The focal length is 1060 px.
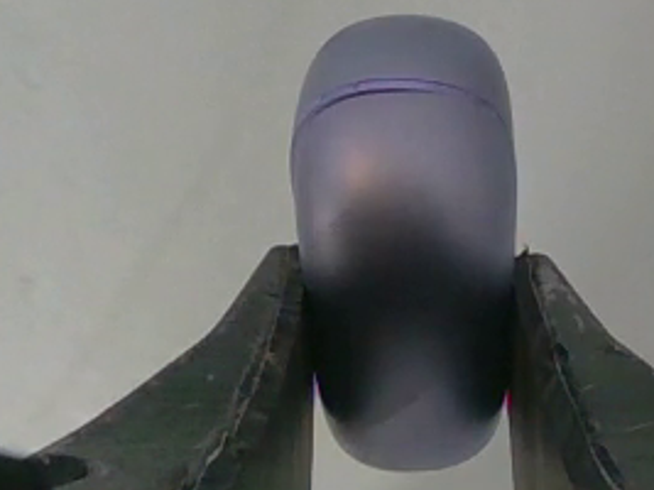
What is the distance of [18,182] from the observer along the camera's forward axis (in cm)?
34.7

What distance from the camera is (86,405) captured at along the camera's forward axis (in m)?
0.366

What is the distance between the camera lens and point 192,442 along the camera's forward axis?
84 mm

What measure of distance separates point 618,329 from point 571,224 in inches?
1.32

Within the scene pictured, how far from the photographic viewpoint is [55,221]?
1.138 feet

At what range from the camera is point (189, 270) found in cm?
33.6

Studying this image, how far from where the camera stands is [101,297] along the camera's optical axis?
1.150 feet

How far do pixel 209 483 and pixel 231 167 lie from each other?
0.820 feet

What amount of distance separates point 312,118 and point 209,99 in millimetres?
194

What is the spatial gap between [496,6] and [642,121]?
0.050 meters

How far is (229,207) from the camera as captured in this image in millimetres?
324

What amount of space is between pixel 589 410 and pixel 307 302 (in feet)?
0.149

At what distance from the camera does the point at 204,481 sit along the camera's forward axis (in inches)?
2.89

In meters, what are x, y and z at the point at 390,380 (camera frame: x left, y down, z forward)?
(-0.008, 0.016, 0.128)

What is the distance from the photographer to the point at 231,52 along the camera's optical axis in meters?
0.308

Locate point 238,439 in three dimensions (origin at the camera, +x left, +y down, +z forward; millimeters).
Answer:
(7, 15, 85)

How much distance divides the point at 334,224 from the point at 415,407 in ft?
0.086

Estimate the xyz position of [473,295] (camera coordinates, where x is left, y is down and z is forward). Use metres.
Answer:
(-0.017, 0.006, 0.123)
